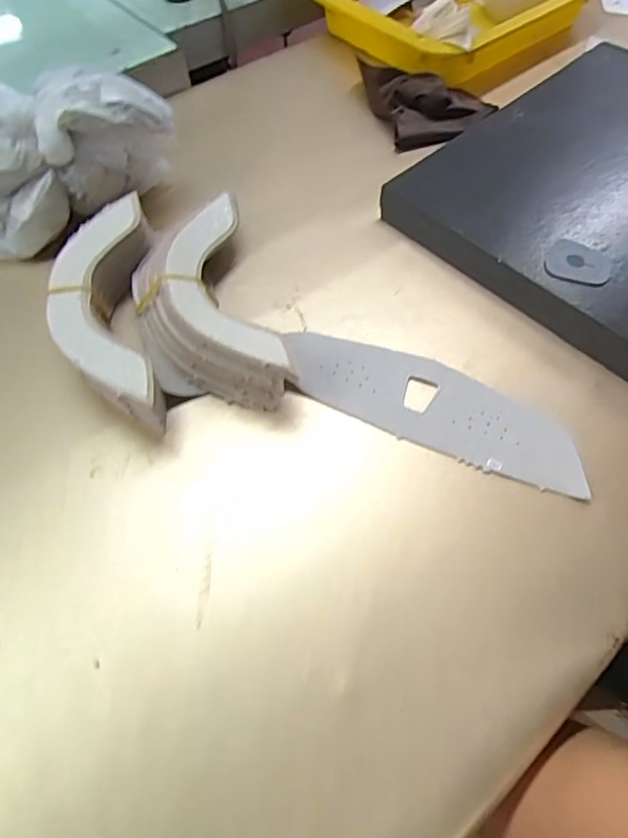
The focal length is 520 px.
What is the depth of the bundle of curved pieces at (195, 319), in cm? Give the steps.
Edge pixels: (204, 206), (277, 409)
Physical span ≈ 13.2 cm
Span in the image = sqrt((277 - 204)^2 + (409 - 206)^2) = 216 px
Distance from the camera = focal length * physical span / span in the image = 520 * 13.2 / 216 = 31.8 cm
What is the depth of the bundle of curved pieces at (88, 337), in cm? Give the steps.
Edge pixels: (135, 193), (156, 437)
Physical span ≈ 14.8 cm
Span in the image = sqrt((156 - 135)^2 + (437 - 193)^2) = 245 px
Distance from the camera = focal length * physical span / span in the image = 520 * 14.8 / 245 = 31.4 cm
